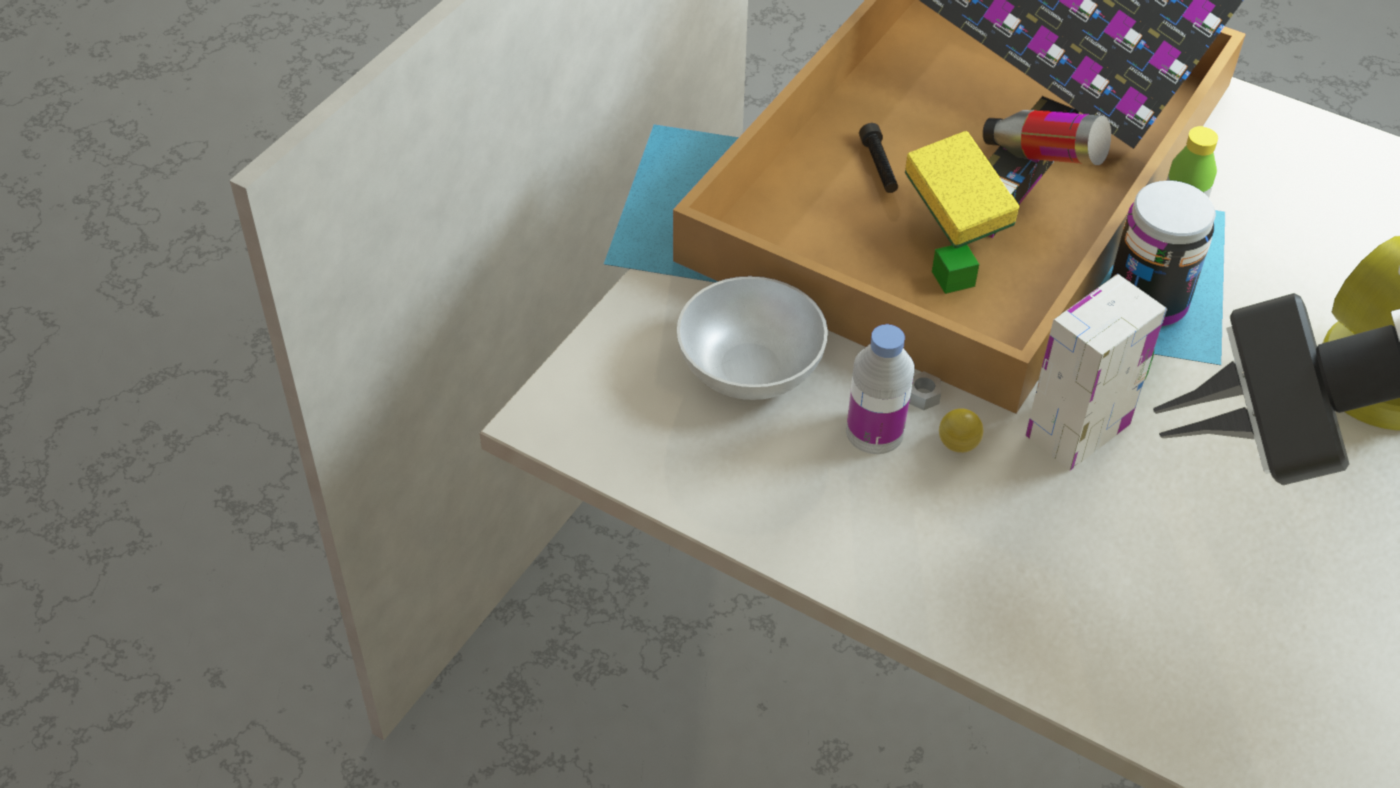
[request] How much distance separates the camera from the bottle located at (1051, 136) in metres?
[reply] 1.84
[request] Is the jar located at (1166, 244) more distant from the camera than 0.8 metres?
[reply] yes
[request] What's the 3D distance the jar located at (1166, 244) to the bottle located at (1051, 136) in metres?
[reply] 0.20
[request] I need to know which is nearer the camera, the box located at (1094, 371) or the sponge located at (961, 189).
[reply] box
[request] depth from camera for the surface at (1180, 343)
Use metres.
[reply] 1.78
[request] State how much farther from the camera the surface at (754, 666) is than the surface at (911, 0). Use metres.
[reply] 0.32
[request] Which lies at a shorter distance from the camera: the surface at (491, 508) or the surface at (1217, 97)?
[reply] surface at (1217, 97)
[request] Work out how far the surface at (994, 304) is from the camera's viewpoint. Use metres.
[reply] 1.81
